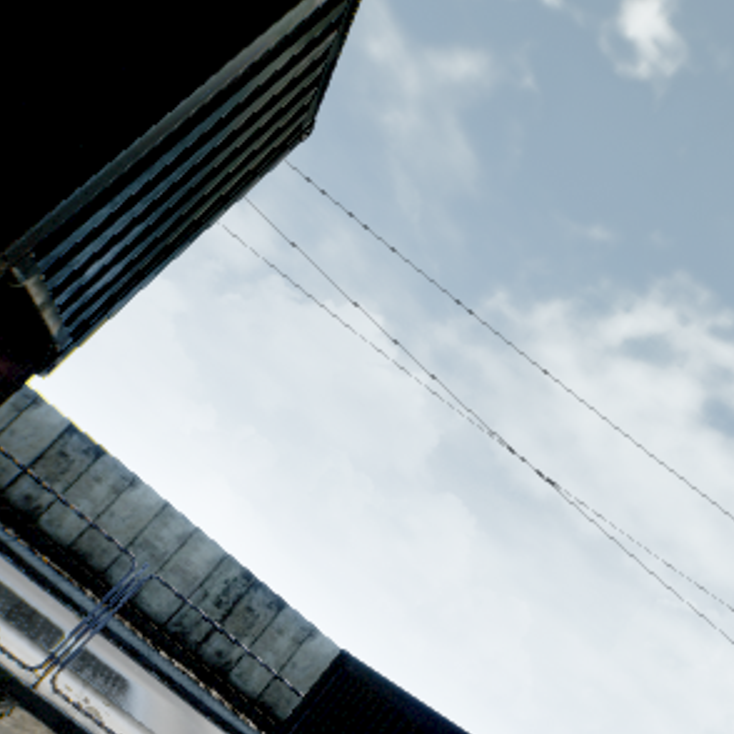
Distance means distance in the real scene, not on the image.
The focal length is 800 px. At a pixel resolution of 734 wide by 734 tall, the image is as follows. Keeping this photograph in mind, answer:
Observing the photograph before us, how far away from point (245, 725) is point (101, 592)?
5835mm

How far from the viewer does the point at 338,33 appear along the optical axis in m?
5.54

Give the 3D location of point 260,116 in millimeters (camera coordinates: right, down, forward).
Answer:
(-670, -1676, 5590)

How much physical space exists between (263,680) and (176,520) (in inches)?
224

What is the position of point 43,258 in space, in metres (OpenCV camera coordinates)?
(-1.64, -0.55, 4.39)

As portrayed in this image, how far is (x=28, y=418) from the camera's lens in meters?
24.9

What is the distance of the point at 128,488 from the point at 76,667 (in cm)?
986

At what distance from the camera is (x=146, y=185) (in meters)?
4.89

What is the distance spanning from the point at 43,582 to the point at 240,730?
663 centimetres

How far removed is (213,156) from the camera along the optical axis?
5.45m

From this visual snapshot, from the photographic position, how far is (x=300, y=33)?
16.2 ft

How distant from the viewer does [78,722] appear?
11634 mm

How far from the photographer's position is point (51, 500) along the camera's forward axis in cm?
2464

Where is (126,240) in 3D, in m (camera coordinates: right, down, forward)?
(-1.48, -0.78, 5.31)

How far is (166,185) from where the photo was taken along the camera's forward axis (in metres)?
5.10

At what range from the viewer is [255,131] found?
587 centimetres
